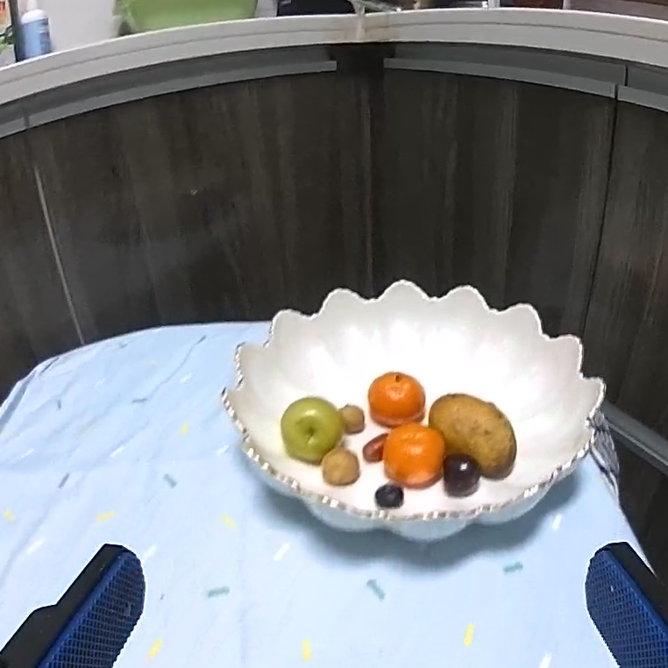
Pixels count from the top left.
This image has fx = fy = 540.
**Question:** Which way would you flick the mango, right or left from the camera's view, to widen its gap to the green apple?
**Answer:** right

**Question:** Seen through the back of a slide of this image, which side holds the mango, right or left?
**Answer:** left

